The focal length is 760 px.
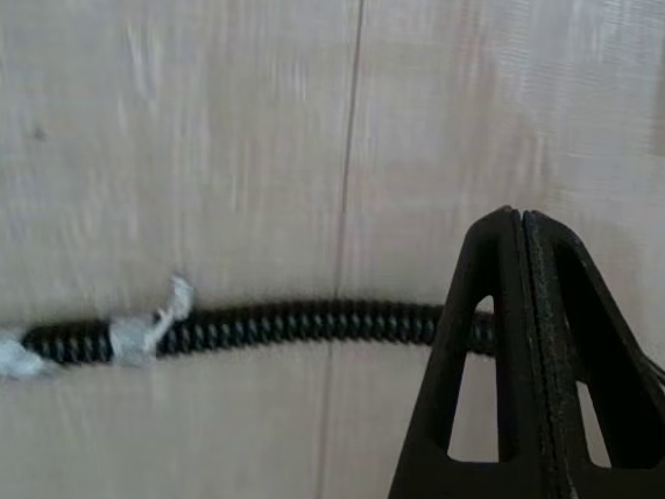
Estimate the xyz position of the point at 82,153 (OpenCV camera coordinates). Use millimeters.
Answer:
(-105, -41, 346)

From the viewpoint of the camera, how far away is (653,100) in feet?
1.14

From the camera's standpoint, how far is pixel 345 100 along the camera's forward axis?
13.45 inches

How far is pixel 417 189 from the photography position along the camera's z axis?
361 mm

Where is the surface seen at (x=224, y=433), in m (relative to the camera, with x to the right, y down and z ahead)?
(-0.056, 0.098, 0.415)

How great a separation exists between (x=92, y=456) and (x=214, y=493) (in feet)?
0.22

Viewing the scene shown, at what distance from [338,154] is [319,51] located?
47 mm

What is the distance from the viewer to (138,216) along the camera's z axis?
35.9 centimetres

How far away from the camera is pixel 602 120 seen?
351 mm

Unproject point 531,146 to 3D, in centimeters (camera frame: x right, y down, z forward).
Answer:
(9.6, -5.0, 35.5)

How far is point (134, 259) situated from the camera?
0.37 metres

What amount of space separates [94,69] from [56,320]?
0.12m

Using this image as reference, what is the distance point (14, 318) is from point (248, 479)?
0.15 m

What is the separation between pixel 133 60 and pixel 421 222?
0.476 feet

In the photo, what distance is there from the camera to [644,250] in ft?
1.26

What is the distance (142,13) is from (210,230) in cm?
9.8

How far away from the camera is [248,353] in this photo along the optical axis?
394mm

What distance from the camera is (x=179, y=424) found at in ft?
1.34
